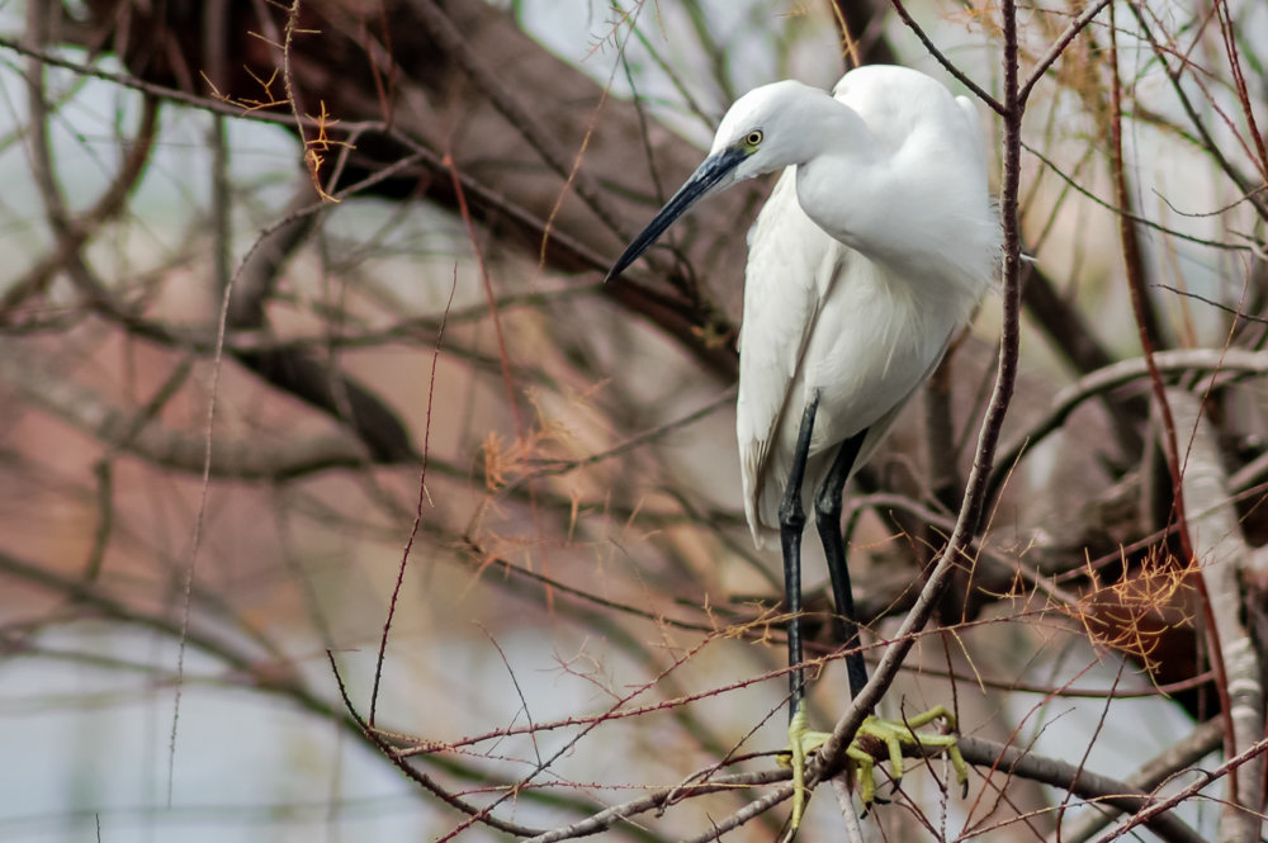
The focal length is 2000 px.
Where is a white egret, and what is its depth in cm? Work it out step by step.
Pixel: (842, 307)
Edges: (798, 820), (861, 72)
Size in the image = √((861 - 798)² + (820 - 72)²) = 751 px
Real size ≈ 40.0 cm
Depth = focal length × real size / size in the image = 2000 × 40.0 / 751 = 106.5 cm
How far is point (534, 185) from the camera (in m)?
1.441
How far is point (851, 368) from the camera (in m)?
1.094
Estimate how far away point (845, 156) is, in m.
0.958
